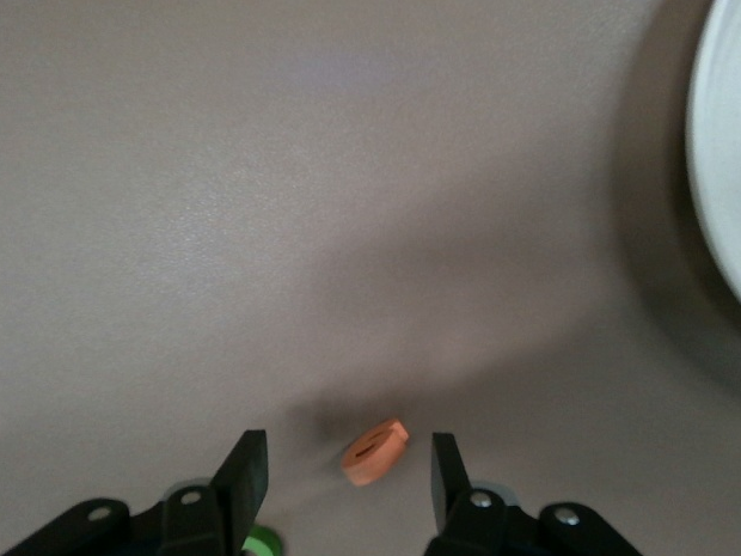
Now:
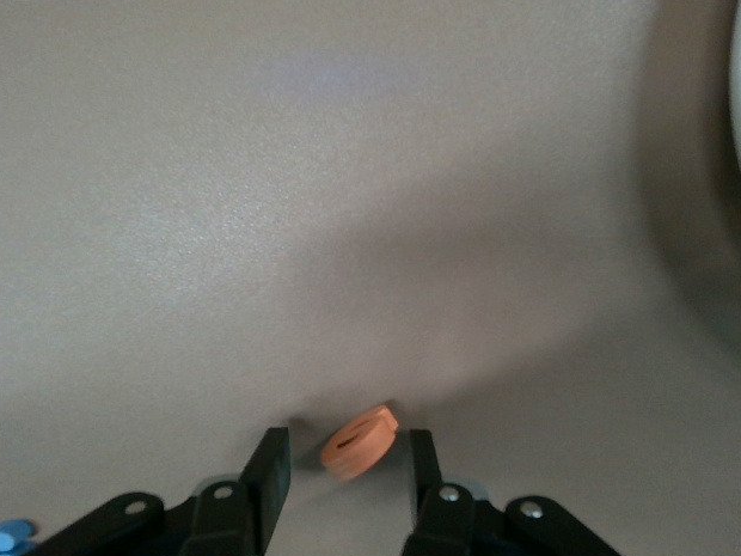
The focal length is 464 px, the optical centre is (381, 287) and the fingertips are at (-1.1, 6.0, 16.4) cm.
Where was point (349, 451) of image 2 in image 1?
[366, 459]
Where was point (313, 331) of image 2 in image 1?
[328, 341]
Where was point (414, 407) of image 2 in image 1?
[418, 405]
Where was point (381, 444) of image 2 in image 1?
[394, 452]
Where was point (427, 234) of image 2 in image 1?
[430, 244]
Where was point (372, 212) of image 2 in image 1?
[381, 221]
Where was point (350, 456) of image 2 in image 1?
[367, 463]
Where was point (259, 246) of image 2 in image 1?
[275, 255]
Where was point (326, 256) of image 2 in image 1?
[338, 263]
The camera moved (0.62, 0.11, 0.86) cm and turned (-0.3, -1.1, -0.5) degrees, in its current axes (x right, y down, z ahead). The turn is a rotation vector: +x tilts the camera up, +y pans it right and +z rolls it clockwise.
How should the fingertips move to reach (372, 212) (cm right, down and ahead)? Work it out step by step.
Match in image 1: (381, 221)
Lens distortion: small, but the shift is too small to rely on once the turn is undone
Depth ≈ 15.3 cm
Right of the camera = (x - centre x) · depth / focal length = (372 - 381) · 15.3 / 464 = -0.3 cm
Down from the camera = (y - centre y) · depth / focal length = (212 - 287) · 15.3 / 464 = -2.5 cm
From the fingertips = (right, down, depth) - fingertips = (-0.3, -2.5, 15.3) - (-1.1, 6.0, 16.4) = (0.8, -8.5, -1.1) cm
Would closing now pinch that exact spot? no
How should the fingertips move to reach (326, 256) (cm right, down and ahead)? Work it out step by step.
Match in image 1: (338, 263)
Lens distortion: small
Without the rotation = (338, 263) rotated by (0.3, 1.1, 0.5) degrees = (347, 260)
Parallax in x = 347 - 326 = 21 px
Pixels from centre = 347 - 381 = -34 px
Depth = (focal length · move right - pixels from centre · move ahead) / parallax = (464 · 0.62 - (-34) · 0.86) / 21 = (287.68 - (-29.24)) / 21 = 316.92 / 21 = 15.1 cm
Right of the camera = (x - centre x) · depth / focal length = (326 - 381) · 15.1 / 464 = -1.8 cm
Down from the camera = (y - centre y) · depth / focal length = (256 - 287) · 15.1 / 464 = -1.0 cm
From the fingertips = (right, down, depth) - fingertips = (-1.8, -1.0, 15.1) - (-1.1, 6.0, 16.4) = (-0.7, -7.0, -1.3) cm
Would closing now pinch that exact spot? no
